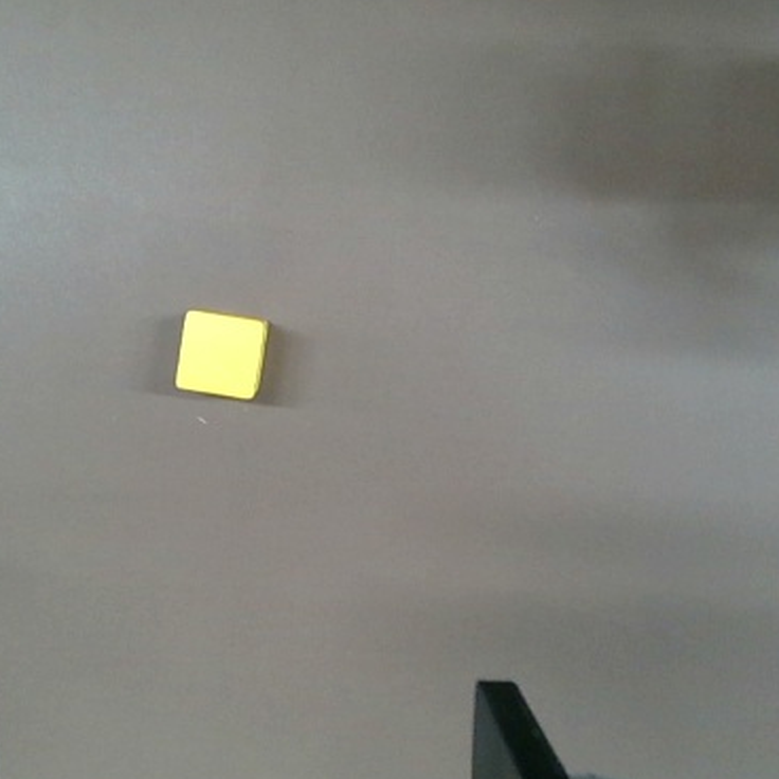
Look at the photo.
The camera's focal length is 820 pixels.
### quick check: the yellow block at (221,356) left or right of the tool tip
left

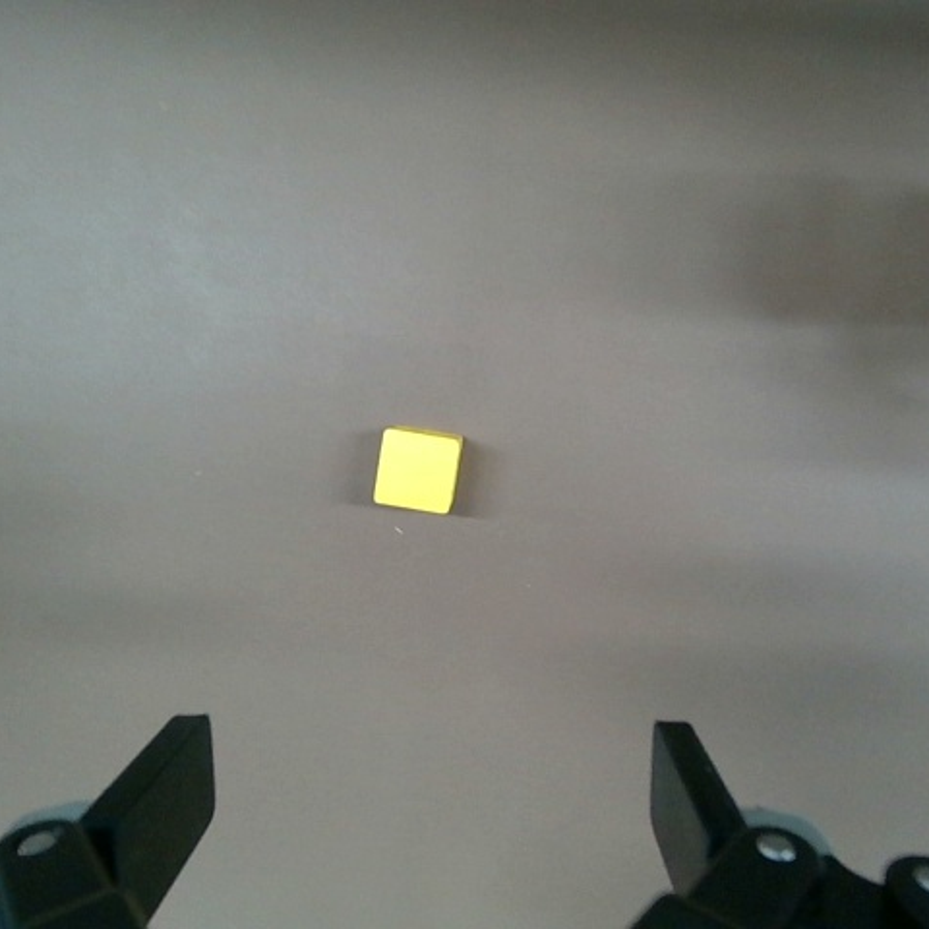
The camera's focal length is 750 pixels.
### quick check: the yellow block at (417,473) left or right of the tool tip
left

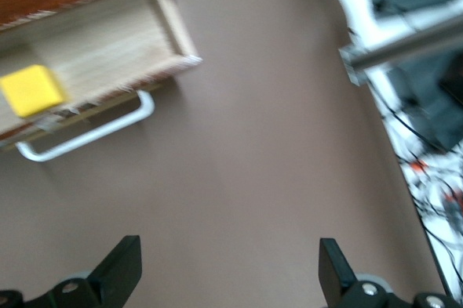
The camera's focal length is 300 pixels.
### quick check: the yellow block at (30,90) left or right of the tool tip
left

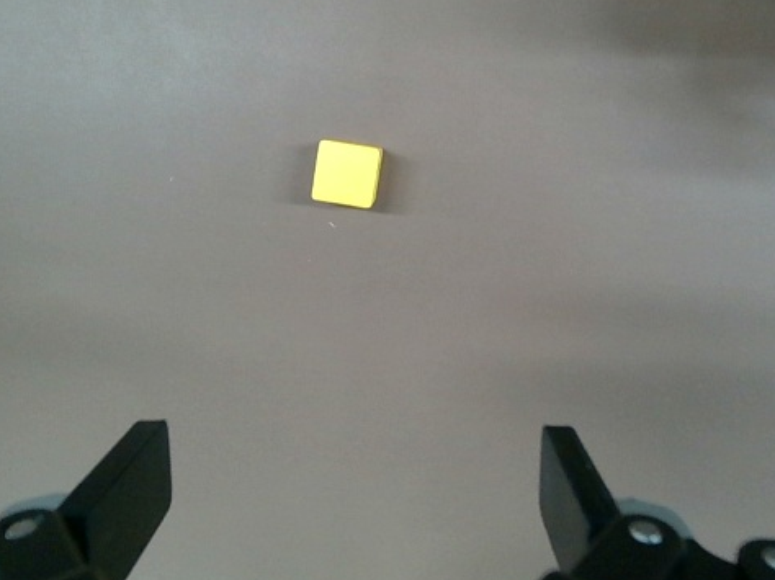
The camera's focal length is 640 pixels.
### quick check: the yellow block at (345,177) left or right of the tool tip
left

